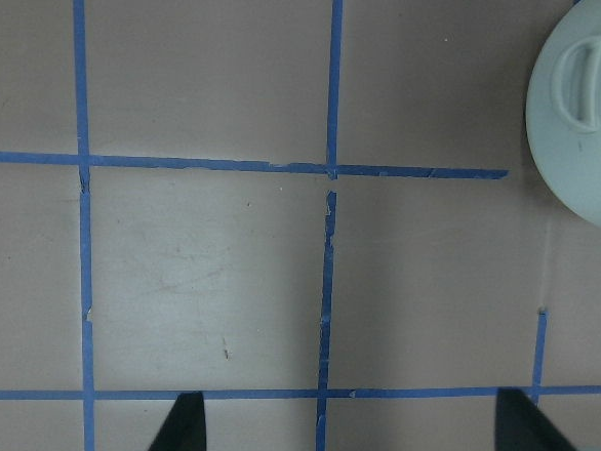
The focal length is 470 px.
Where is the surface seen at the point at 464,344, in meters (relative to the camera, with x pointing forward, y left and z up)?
(0.517, -0.180, -0.131)

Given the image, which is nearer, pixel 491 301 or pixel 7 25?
pixel 7 25

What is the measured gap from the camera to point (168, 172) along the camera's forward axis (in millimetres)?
472

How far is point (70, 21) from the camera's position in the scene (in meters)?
0.448

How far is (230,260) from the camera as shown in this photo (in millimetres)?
487

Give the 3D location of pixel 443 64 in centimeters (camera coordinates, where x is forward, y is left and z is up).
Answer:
(47.6, -14.4, 16.3)

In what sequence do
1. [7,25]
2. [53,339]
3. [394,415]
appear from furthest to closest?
[394,415] → [53,339] → [7,25]

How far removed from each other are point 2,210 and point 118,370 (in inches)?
7.70

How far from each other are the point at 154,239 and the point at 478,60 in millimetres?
374

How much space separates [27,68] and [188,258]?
9.21 inches

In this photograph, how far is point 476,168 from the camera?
1.615 ft

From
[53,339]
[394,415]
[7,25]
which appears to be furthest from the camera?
[394,415]

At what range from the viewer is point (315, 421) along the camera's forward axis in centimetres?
51.7

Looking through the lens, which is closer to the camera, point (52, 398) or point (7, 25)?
point (7, 25)

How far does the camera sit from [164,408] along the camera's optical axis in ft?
1.653

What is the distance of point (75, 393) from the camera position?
1.626ft

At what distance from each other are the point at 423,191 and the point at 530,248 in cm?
13.7

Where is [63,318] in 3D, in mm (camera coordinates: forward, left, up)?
(484, 240, -94)

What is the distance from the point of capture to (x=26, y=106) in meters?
0.455

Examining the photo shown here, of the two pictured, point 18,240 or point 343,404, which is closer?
point 18,240

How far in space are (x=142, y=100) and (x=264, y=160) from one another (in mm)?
130

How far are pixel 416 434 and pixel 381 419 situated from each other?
0.149 ft

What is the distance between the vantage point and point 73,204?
1.543ft
